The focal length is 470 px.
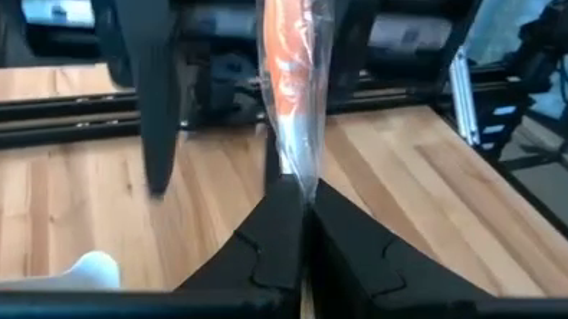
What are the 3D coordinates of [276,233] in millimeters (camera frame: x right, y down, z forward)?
(-1, 12, 77)

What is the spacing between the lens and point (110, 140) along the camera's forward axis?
1.921ft

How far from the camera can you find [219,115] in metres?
0.63

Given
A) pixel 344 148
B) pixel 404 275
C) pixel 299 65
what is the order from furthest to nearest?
pixel 344 148
pixel 299 65
pixel 404 275

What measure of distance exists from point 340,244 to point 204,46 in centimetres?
14.6

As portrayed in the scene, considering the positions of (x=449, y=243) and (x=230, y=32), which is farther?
(x=449, y=243)

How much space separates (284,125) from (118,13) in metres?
0.10

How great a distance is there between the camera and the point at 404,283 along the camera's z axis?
0.205 ft

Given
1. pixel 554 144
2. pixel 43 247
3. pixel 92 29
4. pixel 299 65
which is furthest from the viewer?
pixel 554 144

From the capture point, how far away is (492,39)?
8.390 ft

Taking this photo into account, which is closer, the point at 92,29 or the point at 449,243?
the point at 92,29

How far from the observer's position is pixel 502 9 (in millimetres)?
2464

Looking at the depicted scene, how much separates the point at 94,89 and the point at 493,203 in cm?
56.6

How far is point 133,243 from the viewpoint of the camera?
1.566ft

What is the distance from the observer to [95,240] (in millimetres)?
470

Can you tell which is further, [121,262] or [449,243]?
[449,243]

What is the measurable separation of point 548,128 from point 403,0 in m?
2.70

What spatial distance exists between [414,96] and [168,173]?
668 millimetres

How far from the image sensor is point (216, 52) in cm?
20.1

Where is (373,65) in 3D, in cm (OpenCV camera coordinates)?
(3.9, -4.1, 20.2)

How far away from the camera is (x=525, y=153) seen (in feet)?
7.76

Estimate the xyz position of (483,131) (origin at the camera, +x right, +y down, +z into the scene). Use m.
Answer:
(0.369, -0.053, 0.879)
